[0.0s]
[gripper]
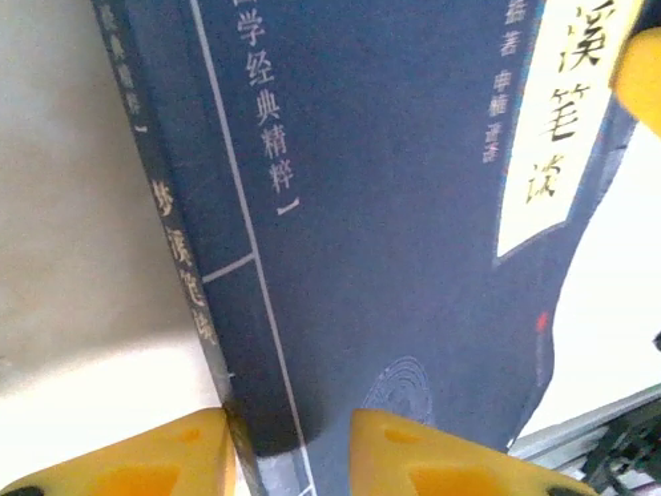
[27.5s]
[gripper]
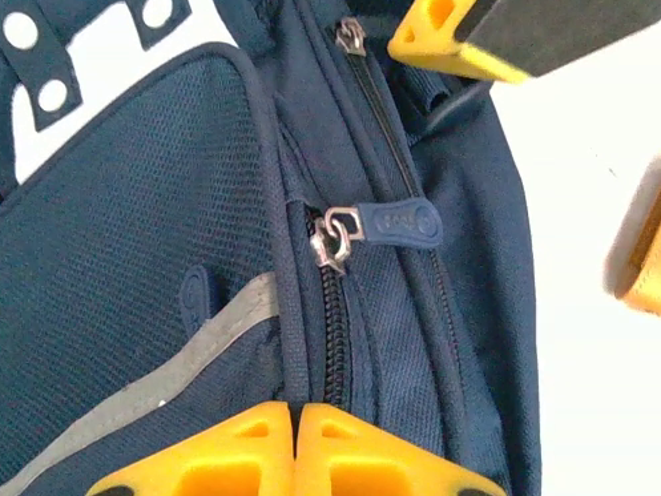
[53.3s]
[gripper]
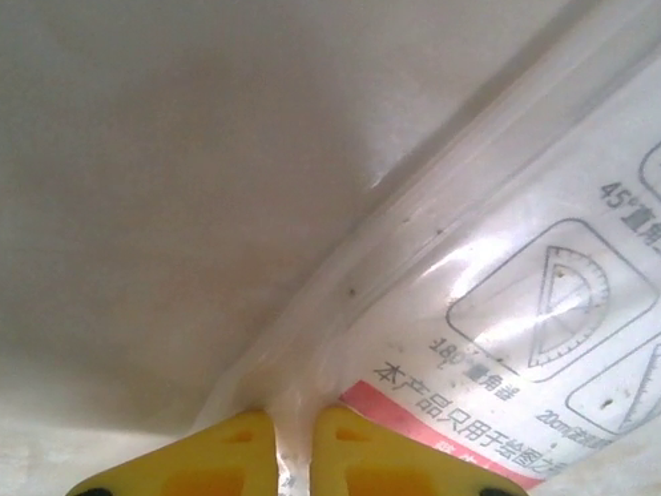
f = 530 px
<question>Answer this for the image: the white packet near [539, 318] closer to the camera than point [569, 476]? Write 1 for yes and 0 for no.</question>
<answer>1</answer>
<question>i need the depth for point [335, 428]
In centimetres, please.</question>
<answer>8.2 centimetres</answer>
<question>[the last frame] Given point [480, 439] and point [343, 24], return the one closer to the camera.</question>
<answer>Point [343, 24]</answer>
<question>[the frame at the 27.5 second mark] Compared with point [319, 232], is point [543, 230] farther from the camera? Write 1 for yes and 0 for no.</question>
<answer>1</answer>
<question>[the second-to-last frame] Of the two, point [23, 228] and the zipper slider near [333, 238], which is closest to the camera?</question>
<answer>The zipper slider near [333, 238]</answer>
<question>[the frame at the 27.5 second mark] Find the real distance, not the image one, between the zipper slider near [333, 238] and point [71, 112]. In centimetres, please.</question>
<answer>14.5 centimetres</answer>
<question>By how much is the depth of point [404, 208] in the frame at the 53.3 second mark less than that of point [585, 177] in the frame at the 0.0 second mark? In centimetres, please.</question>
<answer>8.7 centimetres</answer>
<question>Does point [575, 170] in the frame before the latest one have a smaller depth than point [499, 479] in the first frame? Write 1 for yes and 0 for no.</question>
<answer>0</answer>
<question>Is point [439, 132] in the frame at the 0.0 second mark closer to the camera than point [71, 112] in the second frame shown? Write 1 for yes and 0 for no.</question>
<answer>1</answer>
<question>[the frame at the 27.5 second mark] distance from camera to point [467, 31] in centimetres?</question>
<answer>13.2 centimetres</answer>
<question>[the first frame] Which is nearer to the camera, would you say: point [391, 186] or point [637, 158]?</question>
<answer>Point [391, 186]</answer>
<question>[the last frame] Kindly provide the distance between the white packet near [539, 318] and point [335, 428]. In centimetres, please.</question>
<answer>3.6 centimetres</answer>
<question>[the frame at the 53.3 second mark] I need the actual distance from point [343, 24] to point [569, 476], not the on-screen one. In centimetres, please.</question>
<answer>13.9 centimetres</answer>
